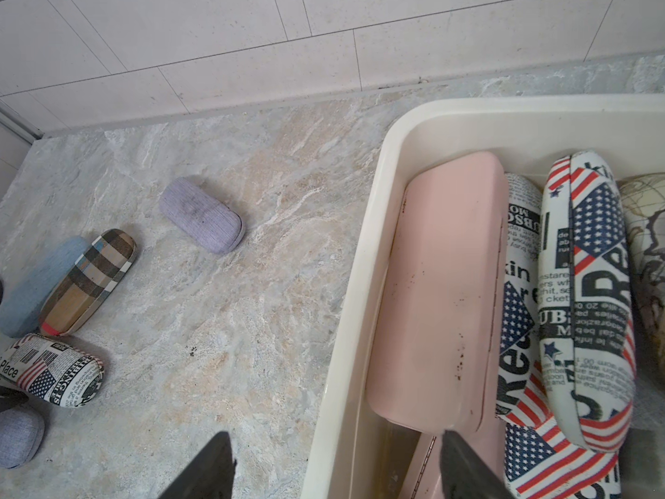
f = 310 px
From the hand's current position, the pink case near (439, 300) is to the right.
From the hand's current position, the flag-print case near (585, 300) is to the right.
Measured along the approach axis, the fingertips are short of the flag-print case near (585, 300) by 7.0 cm.
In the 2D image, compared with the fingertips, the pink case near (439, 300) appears higher.
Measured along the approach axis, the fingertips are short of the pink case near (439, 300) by 9.0 cm.
